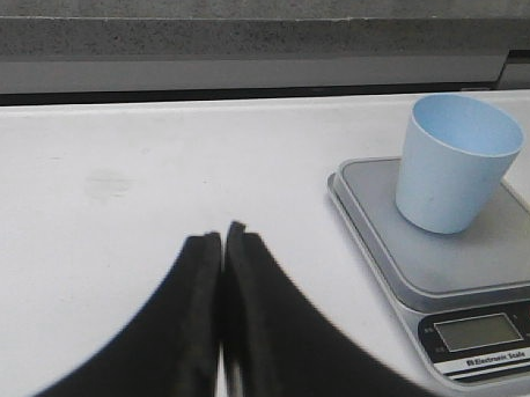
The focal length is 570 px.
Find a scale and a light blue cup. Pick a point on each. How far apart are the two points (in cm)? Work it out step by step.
Scale: at (490, 301), depth ≈ 38.5 cm
Light blue cup: at (438, 191), depth ≈ 39.0 cm
Gap across the image ≈ 8.0 cm
Depth gap = 39.0 - 38.5 = 0.5 cm
Total distance = √(gap across the image² + depth gap²) = √(8.0² + 0.5²) = 8.0 cm
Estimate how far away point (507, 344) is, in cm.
36.2
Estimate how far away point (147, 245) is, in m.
0.436
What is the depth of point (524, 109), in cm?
65.0
